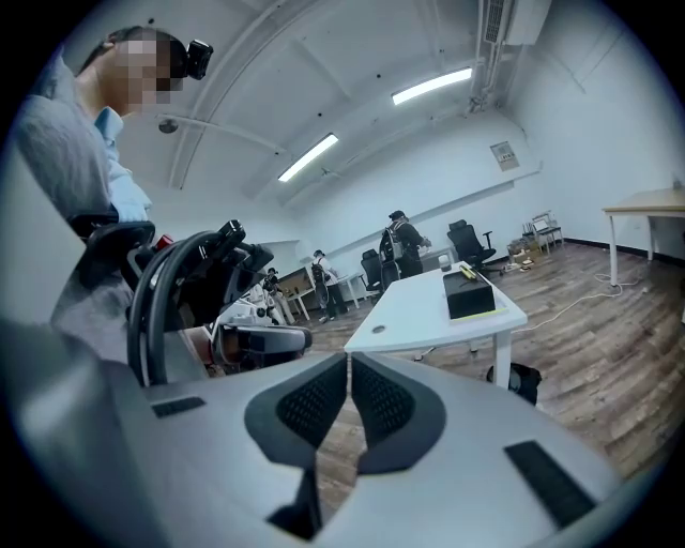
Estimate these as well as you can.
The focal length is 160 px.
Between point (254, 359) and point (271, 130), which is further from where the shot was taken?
Point (271, 130)
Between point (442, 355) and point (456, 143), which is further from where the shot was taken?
Point (456, 143)
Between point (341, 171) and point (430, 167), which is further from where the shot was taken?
Point (341, 171)
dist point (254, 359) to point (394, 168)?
Around 3.71 metres
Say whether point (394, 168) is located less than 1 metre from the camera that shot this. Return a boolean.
False
